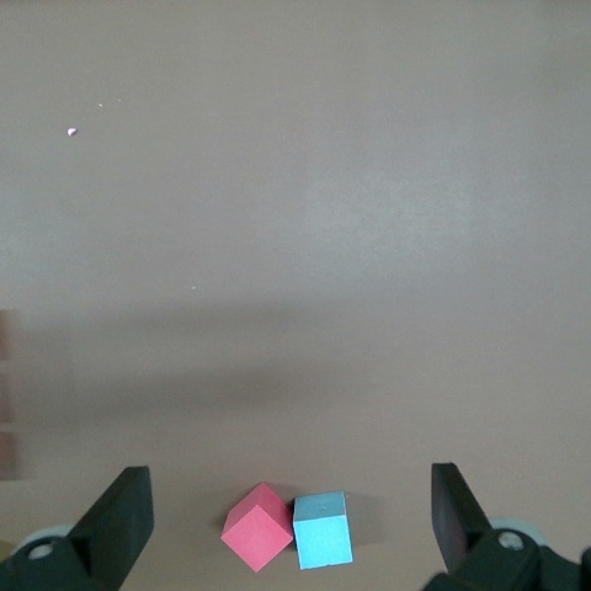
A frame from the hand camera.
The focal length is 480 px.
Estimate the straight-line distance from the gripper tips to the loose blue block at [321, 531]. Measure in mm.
436 mm

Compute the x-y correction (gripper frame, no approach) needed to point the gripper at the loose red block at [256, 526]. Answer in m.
0.063 m left and 0.244 m down

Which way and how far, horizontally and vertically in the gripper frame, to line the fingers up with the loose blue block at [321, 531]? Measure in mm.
11 mm right and 252 mm down

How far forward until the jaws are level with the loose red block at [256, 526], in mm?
352 mm

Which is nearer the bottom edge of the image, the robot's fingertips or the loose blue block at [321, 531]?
the loose blue block at [321, 531]

